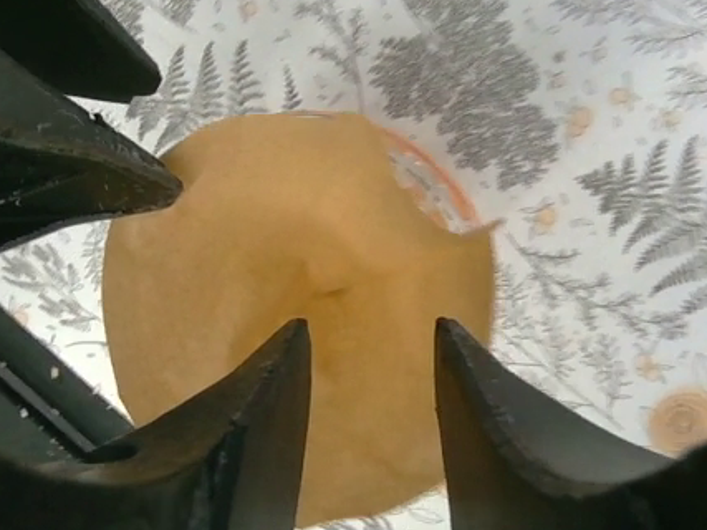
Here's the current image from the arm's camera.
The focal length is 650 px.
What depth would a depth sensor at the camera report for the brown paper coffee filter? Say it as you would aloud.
Twenty centimetres.
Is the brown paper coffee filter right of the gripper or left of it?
Left.
